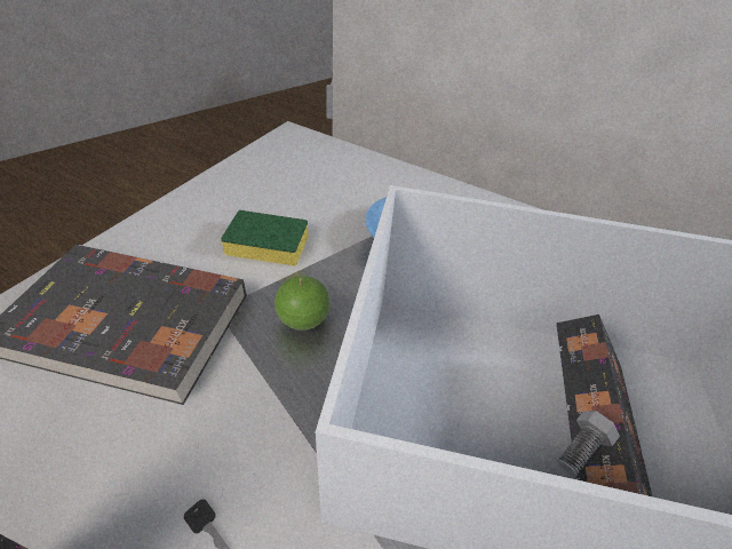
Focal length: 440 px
- Depth to the book located at (121, 321), please.
Options: 336mm | 471mm
- 471mm
- I'd like to know the distance between the sponge located at (265, 237) and the bolt located at (588, 440).
Options: 775mm | 1400mm | 237mm | 429mm
- 429mm
- I need to know: is the bolt located at (588, 440) over 190mm from the camera?
Options: No | Yes
- Yes
- farther from camera: the sponge located at (265, 237) than the key located at (204, 522)?
Options: No | Yes
- Yes
- Tell me how far into the scene pixel (677, 428) sits, measured from the camera.
Options: 446mm | 672mm
- 446mm
- How far away does pixel (652, 215) sit from the point where this was shot?
Options: 491mm | 801mm | 301mm
- 801mm
